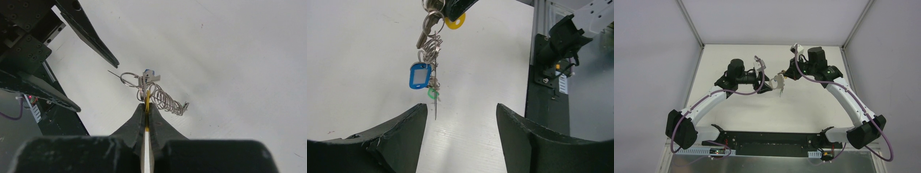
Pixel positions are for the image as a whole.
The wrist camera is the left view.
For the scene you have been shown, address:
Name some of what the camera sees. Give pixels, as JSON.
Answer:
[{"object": "yellow key", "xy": [147, 98]}]

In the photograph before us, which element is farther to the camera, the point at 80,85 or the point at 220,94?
the point at 80,85

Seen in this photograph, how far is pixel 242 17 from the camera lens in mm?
397

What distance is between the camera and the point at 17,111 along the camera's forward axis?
0.551 metres

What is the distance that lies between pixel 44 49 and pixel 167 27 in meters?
0.315

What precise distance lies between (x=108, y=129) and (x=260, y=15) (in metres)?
0.456

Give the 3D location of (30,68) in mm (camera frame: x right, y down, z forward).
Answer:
(-151, -22, 202)

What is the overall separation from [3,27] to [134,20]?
1.178ft

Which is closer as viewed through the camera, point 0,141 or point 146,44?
point 146,44

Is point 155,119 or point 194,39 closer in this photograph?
point 155,119

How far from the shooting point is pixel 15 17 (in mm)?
147

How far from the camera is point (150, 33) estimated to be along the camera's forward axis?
0.457 metres

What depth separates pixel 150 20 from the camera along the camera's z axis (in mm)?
463

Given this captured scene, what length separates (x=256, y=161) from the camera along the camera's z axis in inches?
1.20

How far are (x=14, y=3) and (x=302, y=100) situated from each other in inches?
18.31

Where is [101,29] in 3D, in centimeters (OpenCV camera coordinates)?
(-15.5, -17.3, 50.5)

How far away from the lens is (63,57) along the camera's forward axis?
529mm

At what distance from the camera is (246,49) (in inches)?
15.06
